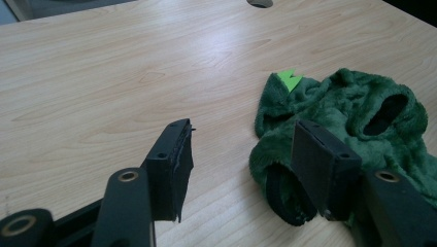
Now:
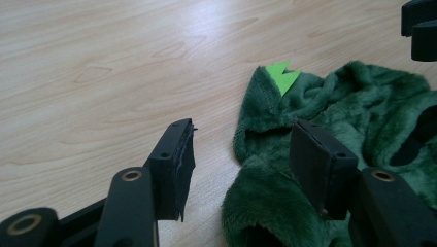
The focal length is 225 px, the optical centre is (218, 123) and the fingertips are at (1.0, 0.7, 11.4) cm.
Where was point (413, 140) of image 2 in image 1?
[382, 120]
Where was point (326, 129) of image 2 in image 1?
[320, 111]
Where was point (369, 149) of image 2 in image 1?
[350, 124]
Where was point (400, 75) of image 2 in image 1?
[375, 77]
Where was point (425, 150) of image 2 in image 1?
[391, 128]
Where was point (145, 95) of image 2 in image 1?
[190, 92]
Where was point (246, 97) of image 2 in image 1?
[263, 94]
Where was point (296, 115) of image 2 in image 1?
[300, 106]
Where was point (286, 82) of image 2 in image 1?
[292, 83]
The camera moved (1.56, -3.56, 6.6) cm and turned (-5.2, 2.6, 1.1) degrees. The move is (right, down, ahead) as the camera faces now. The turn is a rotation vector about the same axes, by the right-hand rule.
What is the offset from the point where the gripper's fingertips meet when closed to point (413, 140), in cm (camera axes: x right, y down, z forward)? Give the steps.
In image 1: (382, 120)
Lens distortion: small
With the camera's turn undone = (382, 120) rotated by (5.2, -2.6, -1.1) degrees = (367, 97)
Parallax in x = 367 - 413 = -46 px
Pixels from centre = 367 - 218 = 149 px
Depth = (focal length × move right - pixels from centre × move ahead) / parallax = (225 × 1.56 - 149 × 6.6) / (-46) = (351 - 983.4) / (-46) = -632.4 / (-46) = 13.7 cm
Right of the camera = (x - centre x) × depth / focal length = (413 - 218) × 13.7 / 225 = 11.9 cm
Down from the camera = (y - centre y) × depth / focal length = (140 - 123) × 13.7 / 225 = 1.0 cm
From the fingertips = (right, down, depth) - fingertips = (11.9, 1.0, 13.7) - (1.0, 0.7, 11.4) = (10.9, 0.3, 2.3) cm
Between the fingers? no
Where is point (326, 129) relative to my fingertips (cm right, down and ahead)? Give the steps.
In image 1: (320, 111)
Lens distortion: small
With the camera's turn undone = (320, 111) rotated by (5.2, -2.6, -1.1) degrees = (308, 89)
Parallax in y = 89 - 129 = -40 px
Pixels from centre = 89 - 123 = -34 px
Depth = (focal length × move down - pixels from centre × move ahead) / parallax = (225 × (-3.56) - (-34) × 6.6) / (-40) = (-801 - (-224.4)) / (-40) = -576.6 / (-40) = 14.4 cm
Right of the camera = (x - centre x) × depth / focal length = (326 - 218) × 14.4 / 225 = 6.9 cm
Down from the camera = (y - centre y) × depth / focal length = (129 - 123) × 14.4 / 225 = 0.4 cm
From the fingertips = (right, down, depth) - fingertips = (6.9, 0.4, 14.4) - (1.0, 0.7, 11.4) = (5.9, -0.3, 3.0) cm
Between the fingers? no
